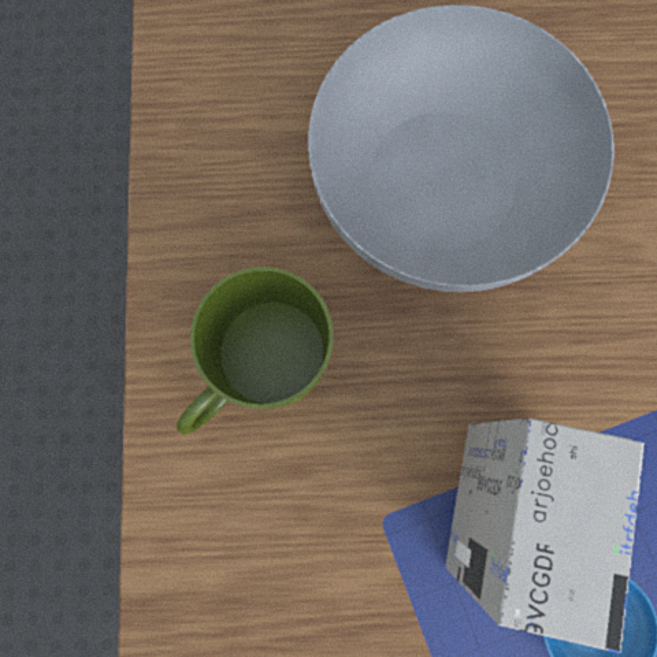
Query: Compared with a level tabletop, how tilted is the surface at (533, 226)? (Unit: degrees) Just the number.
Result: 37
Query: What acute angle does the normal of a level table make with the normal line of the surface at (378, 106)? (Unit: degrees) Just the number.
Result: 36
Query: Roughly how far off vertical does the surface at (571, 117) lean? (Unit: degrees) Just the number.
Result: 27
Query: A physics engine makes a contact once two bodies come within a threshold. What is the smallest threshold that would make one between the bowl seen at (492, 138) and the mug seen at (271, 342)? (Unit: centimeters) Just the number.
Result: 4.7
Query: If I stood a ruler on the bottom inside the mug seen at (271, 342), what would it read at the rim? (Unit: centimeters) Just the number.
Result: 8.0
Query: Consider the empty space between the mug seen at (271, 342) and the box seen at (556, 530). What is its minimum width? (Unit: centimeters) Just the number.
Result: 11.9
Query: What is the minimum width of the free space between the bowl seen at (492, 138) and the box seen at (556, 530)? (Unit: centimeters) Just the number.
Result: 9.6
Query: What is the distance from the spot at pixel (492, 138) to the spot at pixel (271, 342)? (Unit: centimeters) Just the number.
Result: 26.2
